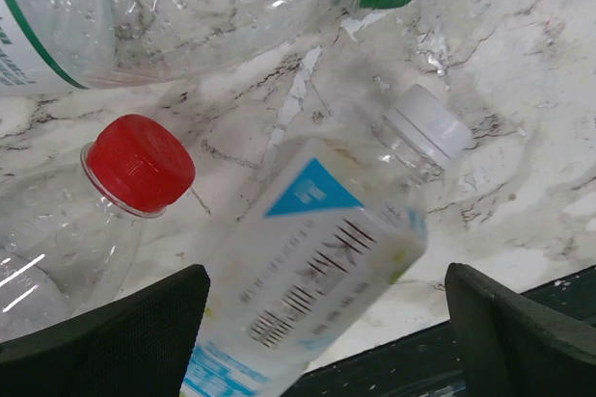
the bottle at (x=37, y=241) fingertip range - 14 cm
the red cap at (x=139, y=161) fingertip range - 7 cm
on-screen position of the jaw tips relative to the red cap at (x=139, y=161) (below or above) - below
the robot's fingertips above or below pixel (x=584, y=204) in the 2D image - below
